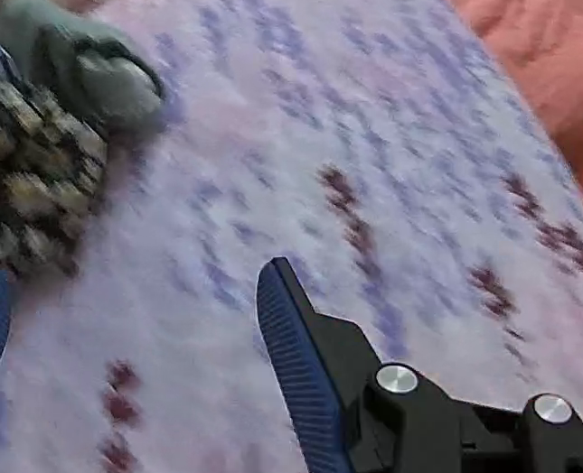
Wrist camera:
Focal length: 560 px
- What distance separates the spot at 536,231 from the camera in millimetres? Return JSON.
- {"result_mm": 184}
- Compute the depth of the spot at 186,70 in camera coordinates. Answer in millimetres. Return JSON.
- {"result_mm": 225}
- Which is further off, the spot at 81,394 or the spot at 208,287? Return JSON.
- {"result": "spot at 208,287"}
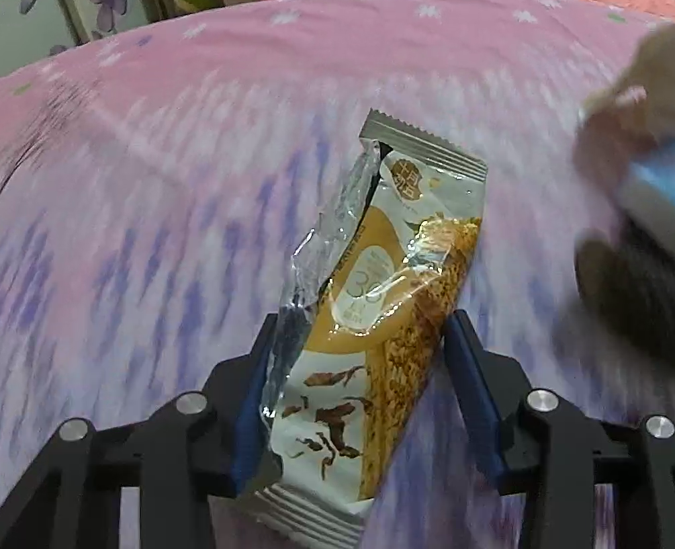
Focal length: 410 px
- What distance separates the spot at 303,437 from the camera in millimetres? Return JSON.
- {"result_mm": 92}
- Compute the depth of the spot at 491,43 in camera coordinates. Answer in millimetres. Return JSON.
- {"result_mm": 221}
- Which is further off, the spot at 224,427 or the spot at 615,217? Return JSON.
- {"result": "spot at 615,217"}
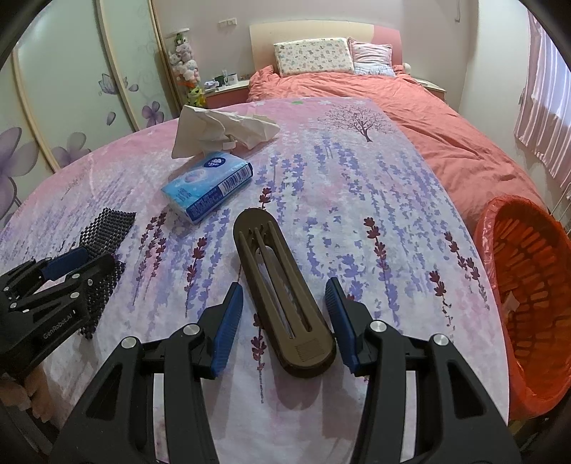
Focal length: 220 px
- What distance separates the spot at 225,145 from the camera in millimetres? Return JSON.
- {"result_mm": 212}
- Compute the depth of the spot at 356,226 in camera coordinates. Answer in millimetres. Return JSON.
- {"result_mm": 155}
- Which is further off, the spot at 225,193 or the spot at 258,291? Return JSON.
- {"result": "spot at 225,193"}
